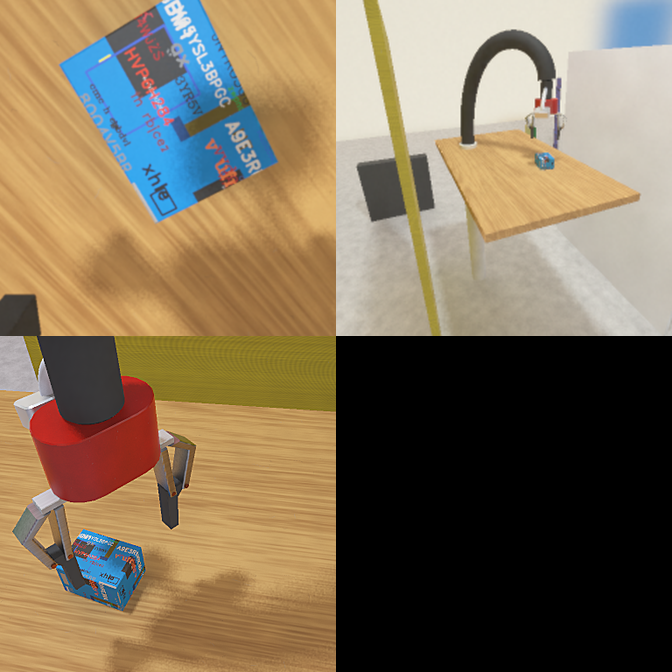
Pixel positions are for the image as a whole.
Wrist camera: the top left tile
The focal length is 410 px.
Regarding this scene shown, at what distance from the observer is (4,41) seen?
0.678 ft

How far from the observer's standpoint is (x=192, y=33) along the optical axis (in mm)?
157

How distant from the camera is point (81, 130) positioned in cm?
21.5

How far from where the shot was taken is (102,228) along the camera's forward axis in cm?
22.8

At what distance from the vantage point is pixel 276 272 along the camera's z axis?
22.8 centimetres

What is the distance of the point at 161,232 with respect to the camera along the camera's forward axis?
226 millimetres

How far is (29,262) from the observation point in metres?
0.236
